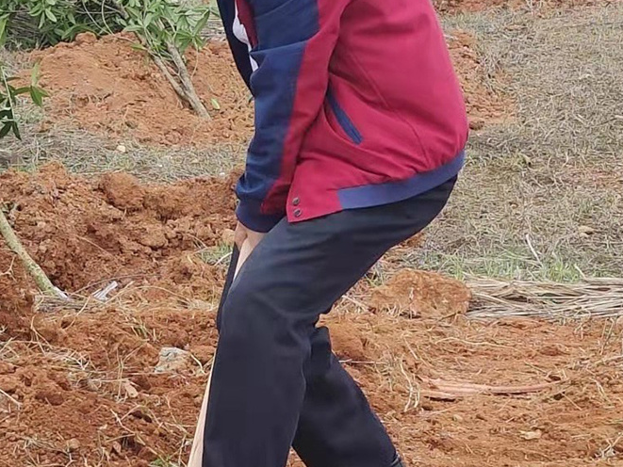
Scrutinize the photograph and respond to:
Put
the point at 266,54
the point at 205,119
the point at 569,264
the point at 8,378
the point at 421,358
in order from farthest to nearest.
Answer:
the point at 205,119
the point at 569,264
the point at 421,358
the point at 8,378
the point at 266,54

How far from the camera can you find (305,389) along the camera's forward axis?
302 cm

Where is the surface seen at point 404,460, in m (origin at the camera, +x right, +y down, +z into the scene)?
(0.22, 0.53, 3.67)

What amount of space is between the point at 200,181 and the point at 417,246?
3.49 feet

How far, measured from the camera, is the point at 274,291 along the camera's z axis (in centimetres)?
278

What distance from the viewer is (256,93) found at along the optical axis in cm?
275

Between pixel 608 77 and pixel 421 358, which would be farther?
pixel 608 77

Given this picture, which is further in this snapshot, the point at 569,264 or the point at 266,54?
the point at 569,264

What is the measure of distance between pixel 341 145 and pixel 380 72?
152 millimetres

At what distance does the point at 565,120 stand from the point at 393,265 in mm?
2446

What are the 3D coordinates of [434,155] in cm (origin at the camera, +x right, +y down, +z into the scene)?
(23, -15, 289)

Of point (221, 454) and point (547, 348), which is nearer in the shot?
point (221, 454)

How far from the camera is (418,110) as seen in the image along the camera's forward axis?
2.85 meters

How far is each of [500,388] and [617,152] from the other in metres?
3.08

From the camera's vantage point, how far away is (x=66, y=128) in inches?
279

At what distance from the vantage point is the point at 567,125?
7.57m

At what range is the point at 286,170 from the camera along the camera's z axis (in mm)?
2822

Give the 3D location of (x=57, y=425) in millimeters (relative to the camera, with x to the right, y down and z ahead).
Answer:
(-598, 454, 3593)

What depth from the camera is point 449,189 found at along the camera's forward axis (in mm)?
3022

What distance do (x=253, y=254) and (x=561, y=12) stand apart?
8.45m

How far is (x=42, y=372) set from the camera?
3.85 meters

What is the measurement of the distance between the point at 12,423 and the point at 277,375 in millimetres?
1026

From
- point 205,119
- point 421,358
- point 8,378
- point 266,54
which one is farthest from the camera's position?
point 205,119
